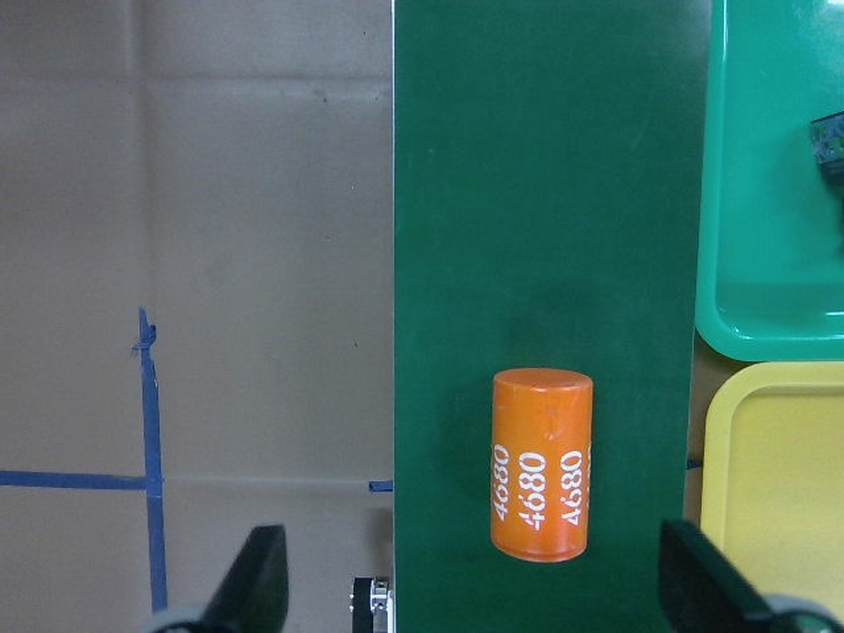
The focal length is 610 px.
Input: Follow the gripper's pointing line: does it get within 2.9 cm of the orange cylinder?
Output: nope
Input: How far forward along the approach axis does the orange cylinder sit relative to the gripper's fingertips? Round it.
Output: ~11 cm
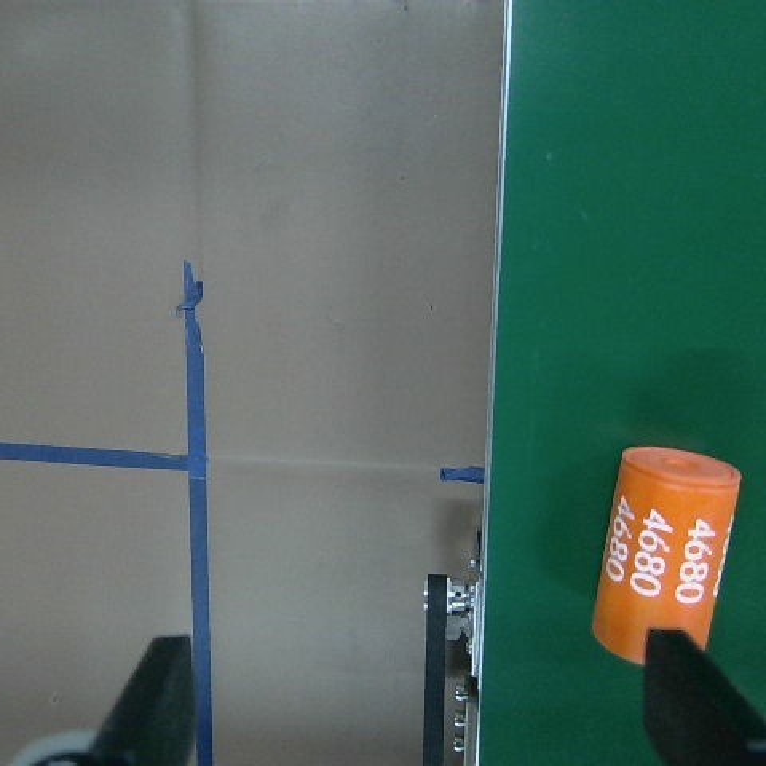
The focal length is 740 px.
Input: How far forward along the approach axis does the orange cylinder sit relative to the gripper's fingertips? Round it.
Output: ~12 cm
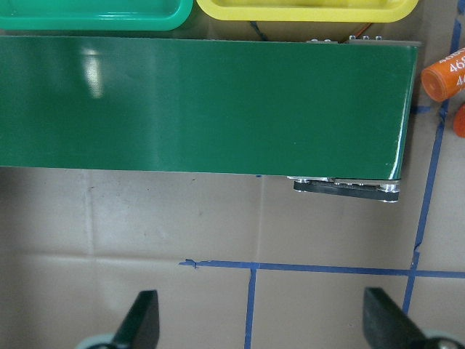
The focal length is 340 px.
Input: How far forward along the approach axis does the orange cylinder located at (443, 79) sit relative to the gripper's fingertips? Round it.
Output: ~25 cm
